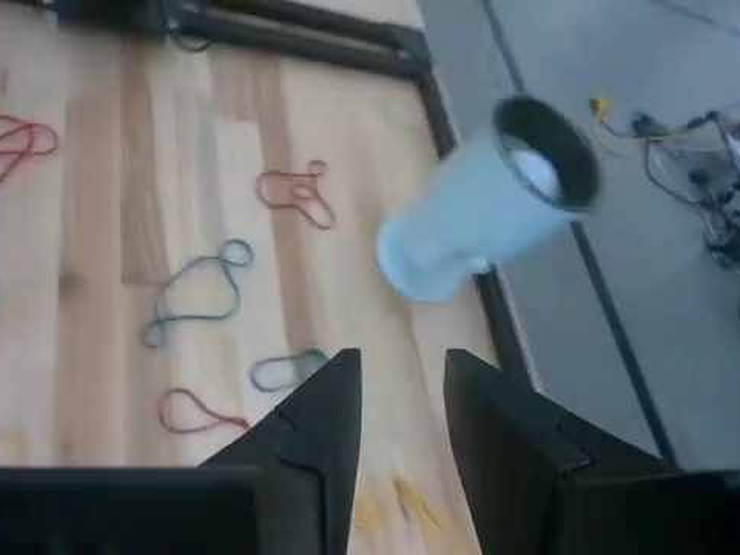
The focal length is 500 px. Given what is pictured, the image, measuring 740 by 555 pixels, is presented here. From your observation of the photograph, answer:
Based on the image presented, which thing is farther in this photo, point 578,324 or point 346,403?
point 578,324

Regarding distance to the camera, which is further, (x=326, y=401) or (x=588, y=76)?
(x=588, y=76)

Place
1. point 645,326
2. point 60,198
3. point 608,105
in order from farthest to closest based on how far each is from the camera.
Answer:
point 608,105
point 645,326
point 60,198

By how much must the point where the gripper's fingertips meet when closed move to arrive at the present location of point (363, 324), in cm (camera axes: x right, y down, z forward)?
(-1.5, 2.6, 36.5)

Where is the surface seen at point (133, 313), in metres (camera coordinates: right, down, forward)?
(-0.186, 0.029, 0.386)

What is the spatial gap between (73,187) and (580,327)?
6.233 ft

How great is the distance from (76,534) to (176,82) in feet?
1.765

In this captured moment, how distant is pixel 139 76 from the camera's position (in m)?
0.480

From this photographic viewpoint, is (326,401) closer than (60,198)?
Yes

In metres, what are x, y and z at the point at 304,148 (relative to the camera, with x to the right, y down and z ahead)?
(-0.071, -0.138, 0.534)

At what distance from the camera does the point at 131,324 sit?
38.2 centimetres

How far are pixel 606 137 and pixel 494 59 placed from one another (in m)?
0.718

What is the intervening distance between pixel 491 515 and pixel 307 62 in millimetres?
599

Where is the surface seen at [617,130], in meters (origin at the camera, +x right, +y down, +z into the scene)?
(1.332, -0.793, 2.714)

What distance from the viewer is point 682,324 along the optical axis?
2.224 metres

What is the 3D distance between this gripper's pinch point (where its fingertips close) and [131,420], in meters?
0.316

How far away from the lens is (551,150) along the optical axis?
42.0 centimetres

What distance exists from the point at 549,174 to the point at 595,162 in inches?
2.03

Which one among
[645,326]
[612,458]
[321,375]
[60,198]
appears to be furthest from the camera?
[645,326]

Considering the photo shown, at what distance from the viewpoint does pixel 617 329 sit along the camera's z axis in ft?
6.688

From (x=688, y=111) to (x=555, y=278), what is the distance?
1.974 metres

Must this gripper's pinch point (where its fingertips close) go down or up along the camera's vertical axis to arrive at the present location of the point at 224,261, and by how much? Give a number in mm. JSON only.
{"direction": "up", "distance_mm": 33}

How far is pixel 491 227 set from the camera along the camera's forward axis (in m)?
0.396

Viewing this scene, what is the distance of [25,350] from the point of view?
0.343 m

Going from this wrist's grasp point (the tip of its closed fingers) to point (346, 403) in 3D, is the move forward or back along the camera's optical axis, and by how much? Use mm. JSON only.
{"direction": "back", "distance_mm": 32}

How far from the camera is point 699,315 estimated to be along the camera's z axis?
2317 millimetres

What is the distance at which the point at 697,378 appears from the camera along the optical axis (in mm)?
2115
